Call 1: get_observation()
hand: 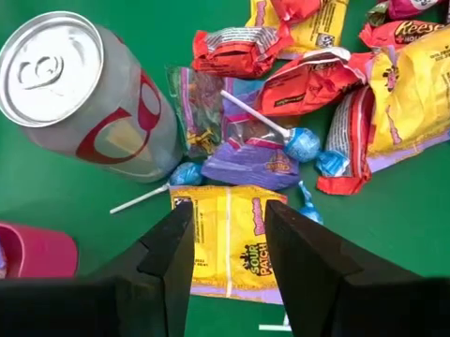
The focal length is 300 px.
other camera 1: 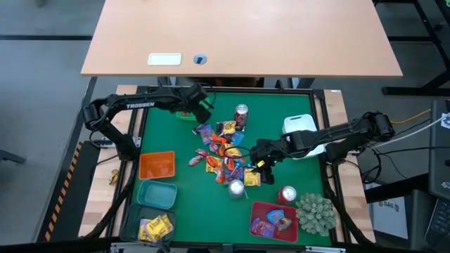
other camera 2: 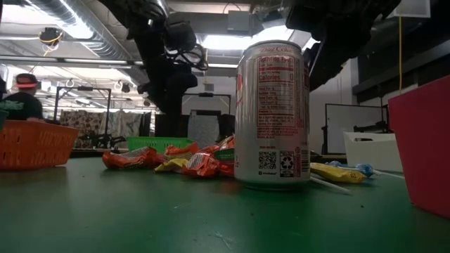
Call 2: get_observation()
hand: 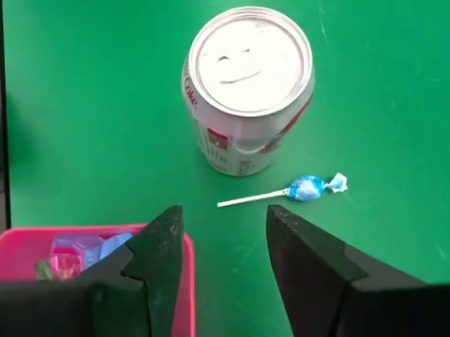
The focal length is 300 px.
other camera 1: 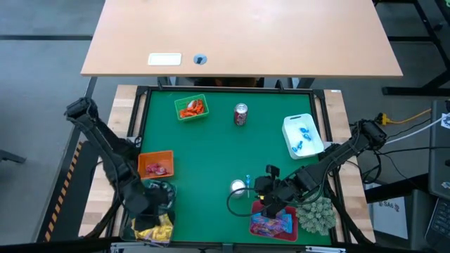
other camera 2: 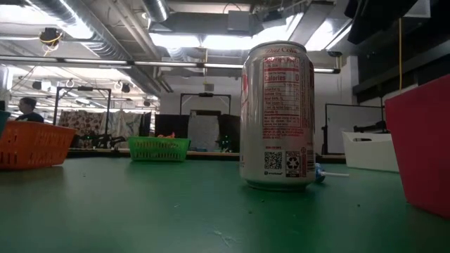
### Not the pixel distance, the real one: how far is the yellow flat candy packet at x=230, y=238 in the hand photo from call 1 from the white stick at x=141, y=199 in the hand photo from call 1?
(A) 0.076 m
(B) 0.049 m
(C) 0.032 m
A

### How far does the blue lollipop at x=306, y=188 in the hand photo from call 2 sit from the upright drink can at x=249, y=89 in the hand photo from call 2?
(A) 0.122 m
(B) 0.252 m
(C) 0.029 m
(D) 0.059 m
A

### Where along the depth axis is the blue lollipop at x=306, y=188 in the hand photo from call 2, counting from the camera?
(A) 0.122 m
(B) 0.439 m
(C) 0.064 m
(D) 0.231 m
D

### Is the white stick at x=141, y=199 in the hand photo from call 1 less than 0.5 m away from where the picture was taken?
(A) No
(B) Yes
B

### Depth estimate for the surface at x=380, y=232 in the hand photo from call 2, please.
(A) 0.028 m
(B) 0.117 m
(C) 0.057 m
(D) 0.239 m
D

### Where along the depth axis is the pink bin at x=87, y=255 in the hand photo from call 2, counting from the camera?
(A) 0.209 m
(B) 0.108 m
A

